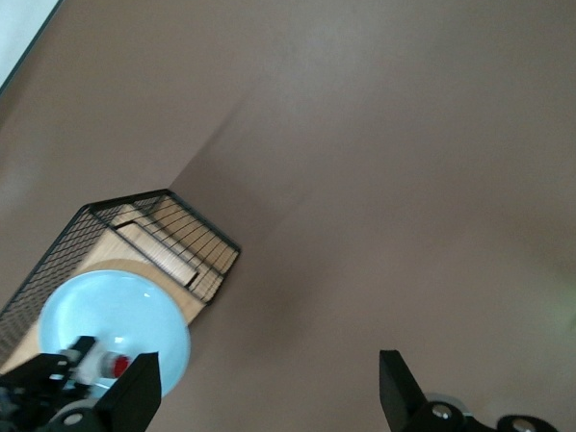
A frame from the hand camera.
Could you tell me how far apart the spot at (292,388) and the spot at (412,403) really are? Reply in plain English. Just about 60.7 cm.
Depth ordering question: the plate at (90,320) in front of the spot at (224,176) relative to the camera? Yes.
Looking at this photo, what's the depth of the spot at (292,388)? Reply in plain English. Estimated at 66.2 cm.
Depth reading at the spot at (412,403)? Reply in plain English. The camera is 11.1 cm from the spot at (412,403).
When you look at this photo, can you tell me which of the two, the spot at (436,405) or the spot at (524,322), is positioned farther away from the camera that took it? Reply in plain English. Probably the spot at (524,322).
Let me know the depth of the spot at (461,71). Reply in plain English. That's 57.1 cm.
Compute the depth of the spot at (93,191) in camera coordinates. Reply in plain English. The camera is 61.1 cm from the spot at (93,191).
